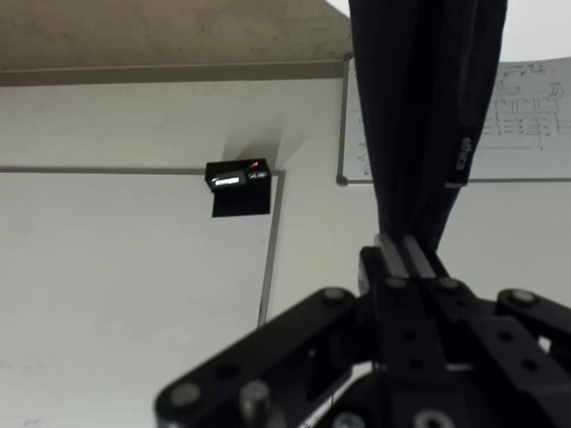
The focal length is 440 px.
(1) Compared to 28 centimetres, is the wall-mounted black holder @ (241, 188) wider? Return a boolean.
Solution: false
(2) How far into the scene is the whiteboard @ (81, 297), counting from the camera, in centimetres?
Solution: The whiteboard @ (81, 297) sits about 140.3 centimetres away.
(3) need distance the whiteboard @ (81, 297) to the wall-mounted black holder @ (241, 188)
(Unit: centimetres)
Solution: Straight line: 62.2 centimetres.
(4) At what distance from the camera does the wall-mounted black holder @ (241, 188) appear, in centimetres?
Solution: 144.3 centimetres, roughly.
